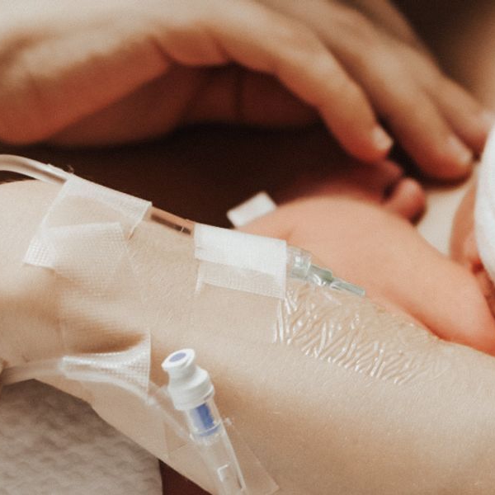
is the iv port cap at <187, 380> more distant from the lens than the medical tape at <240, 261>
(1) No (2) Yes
1

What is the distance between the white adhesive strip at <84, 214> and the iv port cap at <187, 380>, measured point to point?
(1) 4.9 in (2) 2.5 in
2

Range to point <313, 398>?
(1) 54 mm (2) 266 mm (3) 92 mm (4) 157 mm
2

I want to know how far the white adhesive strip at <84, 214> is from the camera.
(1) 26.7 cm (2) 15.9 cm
1

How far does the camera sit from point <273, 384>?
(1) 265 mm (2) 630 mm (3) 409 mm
1

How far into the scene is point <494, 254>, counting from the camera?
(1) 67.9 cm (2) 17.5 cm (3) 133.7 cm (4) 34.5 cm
4

